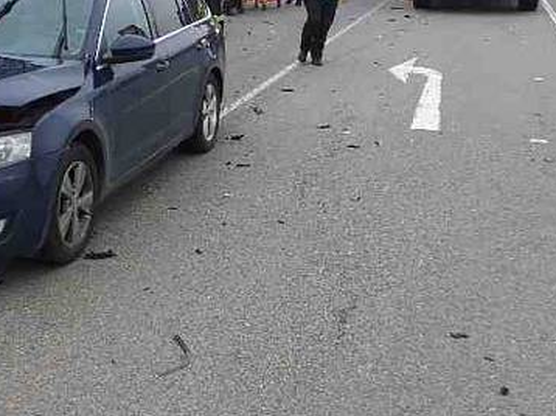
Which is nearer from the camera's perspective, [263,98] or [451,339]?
[451,339]

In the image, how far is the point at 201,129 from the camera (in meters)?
8.09

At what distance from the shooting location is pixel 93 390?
13.4ft

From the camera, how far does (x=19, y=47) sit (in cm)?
576

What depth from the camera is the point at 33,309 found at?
4.83 metres

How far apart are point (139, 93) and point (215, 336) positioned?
224 cm

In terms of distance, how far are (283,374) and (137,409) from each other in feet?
2.29

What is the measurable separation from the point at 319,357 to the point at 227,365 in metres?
0.43

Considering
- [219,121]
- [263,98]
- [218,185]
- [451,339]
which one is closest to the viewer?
[451,339]

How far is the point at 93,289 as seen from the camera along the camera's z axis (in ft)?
16.9

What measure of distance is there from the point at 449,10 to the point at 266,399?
19291 millimetres

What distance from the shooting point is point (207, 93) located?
820 centimetres

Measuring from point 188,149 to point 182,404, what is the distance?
444 cm

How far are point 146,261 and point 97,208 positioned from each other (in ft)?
1.57

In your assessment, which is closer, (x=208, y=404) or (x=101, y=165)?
(x=208, y=404)

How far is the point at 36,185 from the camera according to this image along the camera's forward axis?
490 cm

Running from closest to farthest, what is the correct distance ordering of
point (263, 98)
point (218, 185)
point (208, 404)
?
1. point (208, 404)
2. point (218, 185)
3. point (263, 98)

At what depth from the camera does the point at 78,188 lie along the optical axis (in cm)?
545

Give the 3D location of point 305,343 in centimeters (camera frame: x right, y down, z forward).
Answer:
(12, 63, 464)

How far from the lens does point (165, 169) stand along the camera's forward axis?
25.4 feet

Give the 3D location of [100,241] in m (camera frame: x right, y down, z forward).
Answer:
(-1.08, 0.20, 5.91)

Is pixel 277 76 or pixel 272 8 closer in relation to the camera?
pixel 277 76

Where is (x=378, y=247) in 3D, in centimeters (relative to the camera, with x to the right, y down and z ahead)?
(60, 24, 605)
